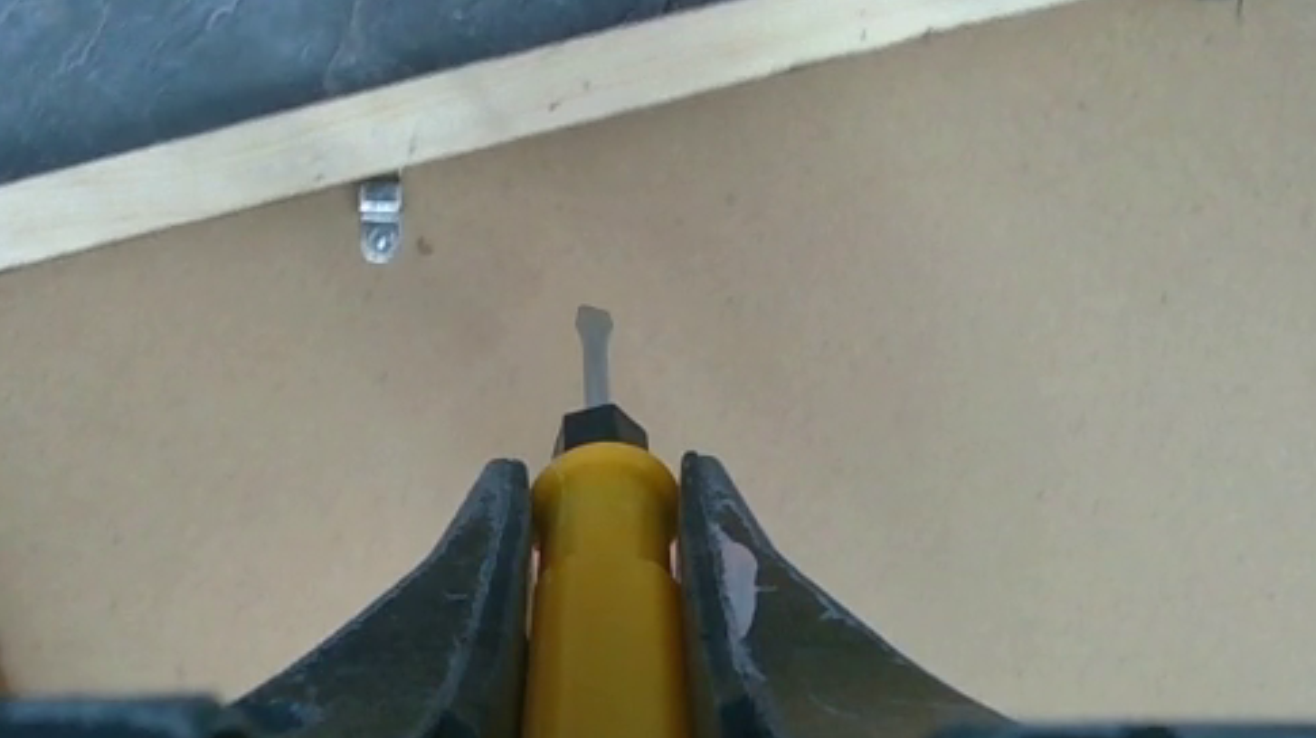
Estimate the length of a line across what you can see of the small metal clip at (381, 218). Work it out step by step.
Physical size ≈ 1.7 cm
Edges: (381, 177), (381, 264)
Size in pixels = 264 − 177 = 87 px
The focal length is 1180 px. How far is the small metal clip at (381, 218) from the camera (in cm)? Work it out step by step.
Distance = focal length × physical size ÷ size in pixels = 1180 × 1.7 ÷ 87 = 23.1 cm
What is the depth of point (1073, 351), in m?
0.24
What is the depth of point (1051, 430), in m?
0.25
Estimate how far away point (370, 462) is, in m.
0.24
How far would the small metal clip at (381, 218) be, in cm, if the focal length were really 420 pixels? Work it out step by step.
Distance = focal length × physical size ÷ size in pixels = 420 × 1.7 ÷ 87 = 8.2 cm
